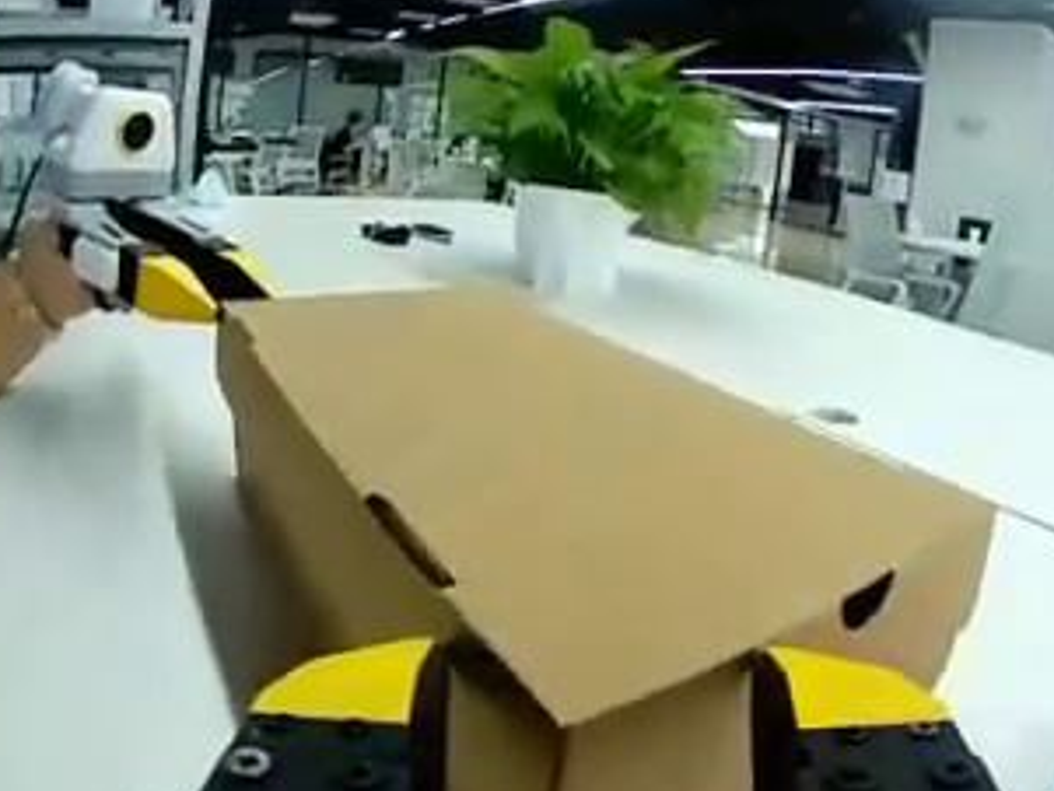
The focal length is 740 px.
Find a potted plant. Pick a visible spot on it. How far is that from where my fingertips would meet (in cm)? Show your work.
Where the fingertips would meet: at (636, 622), depth ≈ 12.8 cm
Potted plant: at (607, 141), depth ≈ 83.6 cm
Ahead = object depth - fingertip depth = 83.6 - 12.8 = 70.8 cm
Right of the fingertips ≈ 2.6 cm
Down from the fingertips ≈ -26.4 cm
Distance = √(ahead² + right² + down²) = √(70.8² + 2.6² + (-26.4)²) = 75.6 cm
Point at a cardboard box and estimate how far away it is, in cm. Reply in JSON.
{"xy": [467, 474], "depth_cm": 18.3}
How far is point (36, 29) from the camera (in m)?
1.765
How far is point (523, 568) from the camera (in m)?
0.142
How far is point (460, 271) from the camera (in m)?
0.986
